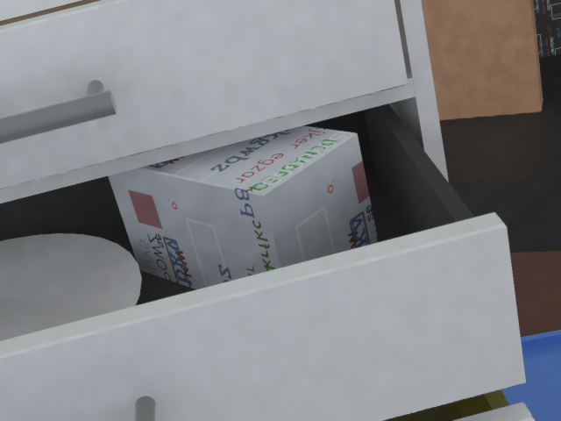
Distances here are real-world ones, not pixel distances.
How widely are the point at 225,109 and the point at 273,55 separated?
3.5 centimetres

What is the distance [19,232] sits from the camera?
1.819ft

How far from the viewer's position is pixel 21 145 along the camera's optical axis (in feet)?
1.418

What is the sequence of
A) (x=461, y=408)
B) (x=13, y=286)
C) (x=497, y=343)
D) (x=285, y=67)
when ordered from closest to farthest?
(x=497, y=343), (x=285, y=67), (x=461, y=408), (x=13, y=286)

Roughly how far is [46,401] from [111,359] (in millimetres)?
31

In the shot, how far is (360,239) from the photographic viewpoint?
46.0cm

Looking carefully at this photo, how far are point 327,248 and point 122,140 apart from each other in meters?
0.114

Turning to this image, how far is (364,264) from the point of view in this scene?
329mm

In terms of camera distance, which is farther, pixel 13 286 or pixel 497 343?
pixel 13 286

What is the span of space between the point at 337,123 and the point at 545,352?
0.256m

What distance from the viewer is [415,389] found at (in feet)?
1.170

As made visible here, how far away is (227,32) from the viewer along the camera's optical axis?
1.385 ft

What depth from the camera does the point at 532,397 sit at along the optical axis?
627mm

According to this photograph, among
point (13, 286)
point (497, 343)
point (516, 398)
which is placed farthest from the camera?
point (516, 398)

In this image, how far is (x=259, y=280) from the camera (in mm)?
334

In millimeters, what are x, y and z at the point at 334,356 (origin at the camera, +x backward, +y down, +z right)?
(-345, 56, 21)

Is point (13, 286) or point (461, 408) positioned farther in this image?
point (13, 286)

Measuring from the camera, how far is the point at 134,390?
0.340 m

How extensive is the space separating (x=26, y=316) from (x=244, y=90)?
0.179m

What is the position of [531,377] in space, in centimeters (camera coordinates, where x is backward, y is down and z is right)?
(-64.6, 12.1, 18.2)

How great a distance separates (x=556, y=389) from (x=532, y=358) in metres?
0.040

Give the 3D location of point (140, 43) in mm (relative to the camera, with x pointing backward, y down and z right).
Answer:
(-419, -78, -66)

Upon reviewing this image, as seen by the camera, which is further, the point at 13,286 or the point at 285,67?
the point at 13,286
